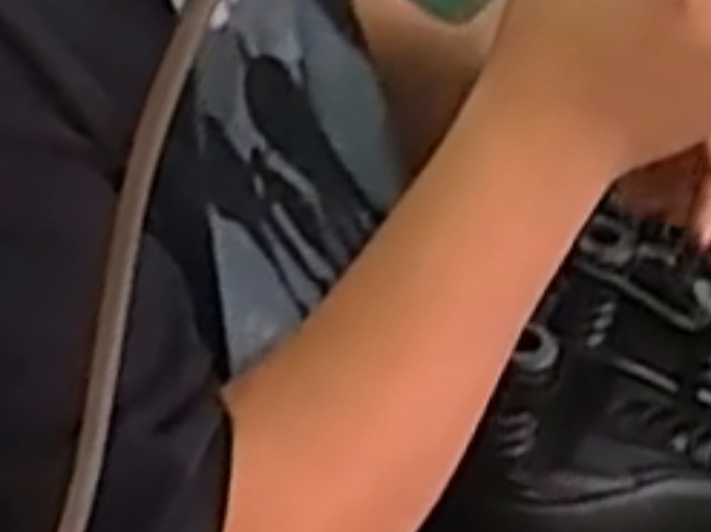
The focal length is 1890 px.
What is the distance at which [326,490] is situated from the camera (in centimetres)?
73.4

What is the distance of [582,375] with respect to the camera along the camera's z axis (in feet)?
2.80

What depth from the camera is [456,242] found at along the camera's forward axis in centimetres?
73.6

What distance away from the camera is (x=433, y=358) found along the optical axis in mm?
739

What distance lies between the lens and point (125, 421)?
0.67 m

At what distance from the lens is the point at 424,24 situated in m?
1.09

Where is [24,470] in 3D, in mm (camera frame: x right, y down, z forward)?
(-121, 75, 686)

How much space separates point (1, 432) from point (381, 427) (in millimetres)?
148

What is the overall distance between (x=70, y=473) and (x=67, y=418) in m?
0.02

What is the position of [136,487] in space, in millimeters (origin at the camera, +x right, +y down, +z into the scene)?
(-79, 80, 680)

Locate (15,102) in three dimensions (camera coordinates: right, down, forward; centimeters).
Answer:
(-12.1, -5.8, 67.6)

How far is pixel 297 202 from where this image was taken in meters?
0.94

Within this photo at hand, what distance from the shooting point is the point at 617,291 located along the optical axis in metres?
0.89

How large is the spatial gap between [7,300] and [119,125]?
0.252ft

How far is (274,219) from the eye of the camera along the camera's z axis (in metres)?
0.92

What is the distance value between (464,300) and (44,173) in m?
0.17

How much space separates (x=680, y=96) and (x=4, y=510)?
30.2 cm
